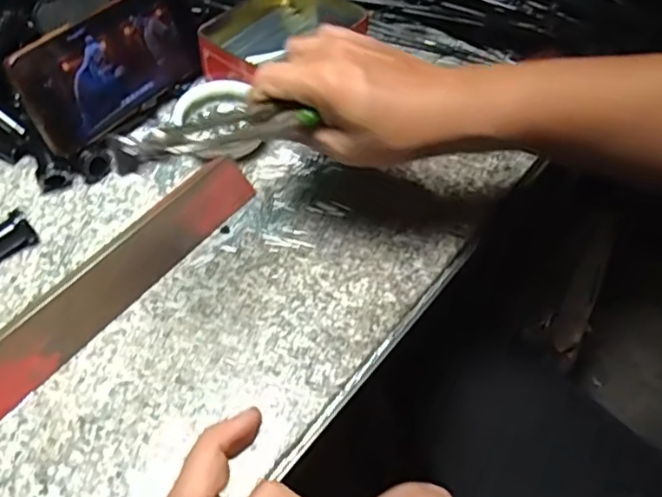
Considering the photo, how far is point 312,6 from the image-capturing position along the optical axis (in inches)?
22.01

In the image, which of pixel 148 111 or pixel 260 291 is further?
pixel 148 111

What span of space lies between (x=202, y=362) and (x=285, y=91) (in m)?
0.169

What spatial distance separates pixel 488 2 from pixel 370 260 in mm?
309

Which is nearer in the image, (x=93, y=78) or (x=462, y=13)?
(x=93, y=78)

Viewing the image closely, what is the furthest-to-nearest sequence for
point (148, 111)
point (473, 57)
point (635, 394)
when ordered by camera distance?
1. point (635, 394)
2. point (473, 57)
3. point (148, 111)

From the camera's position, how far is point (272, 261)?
1.364ft

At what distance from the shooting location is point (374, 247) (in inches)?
16.72

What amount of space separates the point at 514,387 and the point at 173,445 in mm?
296

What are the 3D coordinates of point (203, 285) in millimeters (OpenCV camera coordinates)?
(-85, 24, 401)

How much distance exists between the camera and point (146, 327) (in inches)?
15.01

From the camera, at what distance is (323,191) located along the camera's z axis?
45.5 centimetres

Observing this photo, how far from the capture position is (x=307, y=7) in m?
0.562

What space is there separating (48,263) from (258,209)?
14.9cm

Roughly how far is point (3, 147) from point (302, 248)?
0.249 metres

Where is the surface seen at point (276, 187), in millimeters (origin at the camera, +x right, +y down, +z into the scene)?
(-42, -47, 456)

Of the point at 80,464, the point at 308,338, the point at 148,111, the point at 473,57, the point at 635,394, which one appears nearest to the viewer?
the point at 80,464

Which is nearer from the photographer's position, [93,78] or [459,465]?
[93,78]

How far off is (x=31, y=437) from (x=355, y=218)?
0.249 meters

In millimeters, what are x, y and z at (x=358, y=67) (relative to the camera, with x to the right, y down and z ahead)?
(15, -102, 340)

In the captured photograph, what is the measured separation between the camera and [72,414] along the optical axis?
0.345 metres

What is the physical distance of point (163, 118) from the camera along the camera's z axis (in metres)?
0.505

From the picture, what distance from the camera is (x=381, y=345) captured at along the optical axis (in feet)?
1.252
